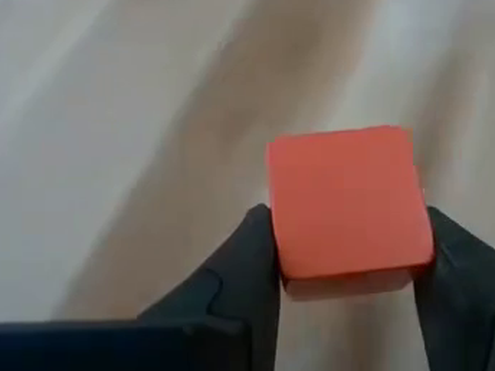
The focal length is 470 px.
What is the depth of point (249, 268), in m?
0.07
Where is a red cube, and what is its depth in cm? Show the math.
Pixel: (348, 206)
Endpoints: (272, 220), (425, 204)
Apparent size = √((425 - 272)² + (220 - 204)²) = 154 px
Actual size ≈ 3.0 cm
Distance from the camera = focal length × actual size / apparent size = 470 × 3.0 / 154 = 9.2 cm
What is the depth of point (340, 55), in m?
0.17
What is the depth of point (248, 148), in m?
0.15
